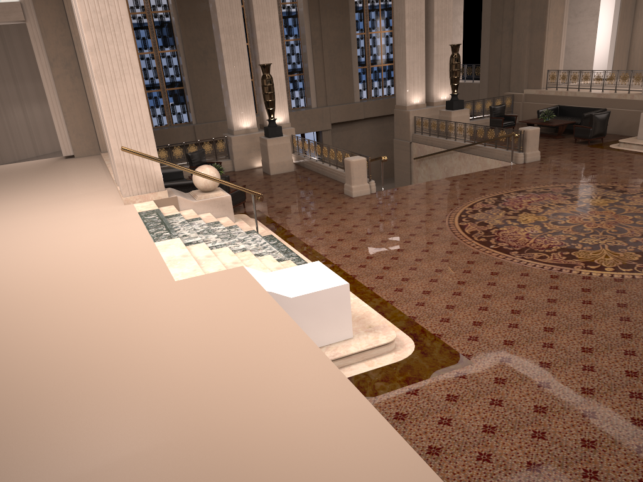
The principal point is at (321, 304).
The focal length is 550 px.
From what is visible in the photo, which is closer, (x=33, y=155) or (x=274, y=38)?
(x=274, y=38)

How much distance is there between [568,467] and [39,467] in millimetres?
3773

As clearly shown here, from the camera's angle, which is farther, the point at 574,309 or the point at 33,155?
the point at 33,155

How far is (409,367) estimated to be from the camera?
229 inches

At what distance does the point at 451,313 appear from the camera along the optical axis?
269 inches

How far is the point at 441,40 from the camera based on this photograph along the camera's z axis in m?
17.5

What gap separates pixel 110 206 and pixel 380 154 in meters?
18.5

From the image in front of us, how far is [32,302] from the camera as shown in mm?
5756

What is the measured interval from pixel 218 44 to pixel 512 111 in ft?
34.8

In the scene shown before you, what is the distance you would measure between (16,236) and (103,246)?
5.82 ft

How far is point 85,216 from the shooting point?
8874mm

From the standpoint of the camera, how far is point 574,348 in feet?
19.3

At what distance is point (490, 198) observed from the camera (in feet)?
37.1

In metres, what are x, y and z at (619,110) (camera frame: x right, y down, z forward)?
(8.61, -5.62, 15.98)

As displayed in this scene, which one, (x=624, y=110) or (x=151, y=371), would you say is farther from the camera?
(x=624, y=110)

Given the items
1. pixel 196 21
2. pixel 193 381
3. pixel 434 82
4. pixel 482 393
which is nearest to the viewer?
pixel 193 381

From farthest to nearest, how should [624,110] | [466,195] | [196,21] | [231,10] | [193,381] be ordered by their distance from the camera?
[196,21], [624,110], [231,10], [466,195], [193,381]

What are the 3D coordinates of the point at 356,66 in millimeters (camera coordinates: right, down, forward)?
(1519, -10203, 23679)

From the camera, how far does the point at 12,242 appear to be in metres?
7.86

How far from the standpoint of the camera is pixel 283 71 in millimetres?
15912

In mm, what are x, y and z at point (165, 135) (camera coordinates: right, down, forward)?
(-6005, -6516, 21292)

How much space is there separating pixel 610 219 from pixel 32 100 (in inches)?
768

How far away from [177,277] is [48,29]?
10.9m
